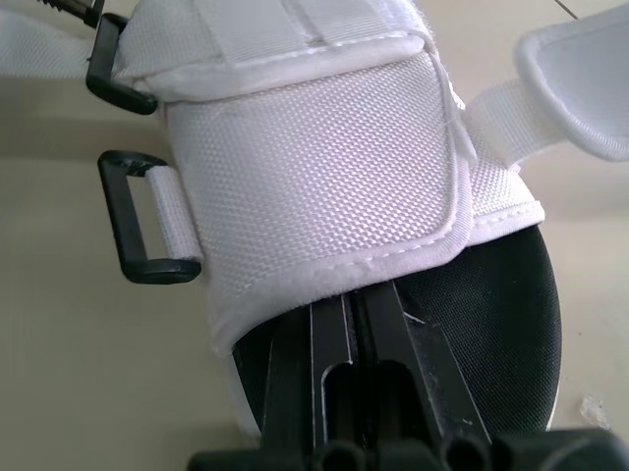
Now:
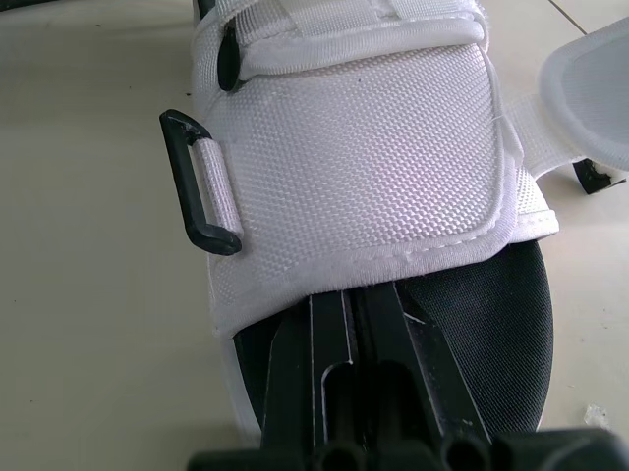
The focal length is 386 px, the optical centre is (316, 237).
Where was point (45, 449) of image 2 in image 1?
[64, 440]
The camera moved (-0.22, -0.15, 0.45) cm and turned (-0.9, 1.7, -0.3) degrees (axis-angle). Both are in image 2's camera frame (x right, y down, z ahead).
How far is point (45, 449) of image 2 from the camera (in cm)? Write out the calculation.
Same point in image 1: (64, 440)
Lens distortion: small
With the camera's turn undone = (64, 440) rotated by (0.9, -1.7, 0.3) degrees = (48, 435)
Shift in y = 435 - 449 = -14 px
Pixels from centre = 435 - 237 = 198 px
Depth = (focal length * move down - pixels from centre * move ahead) / shift = (386 * (-0.15) - 198 * 0.45) / (-14) = (-57.9 - 89.1) / (-14) = -147 / (-14) = 10.5 cm
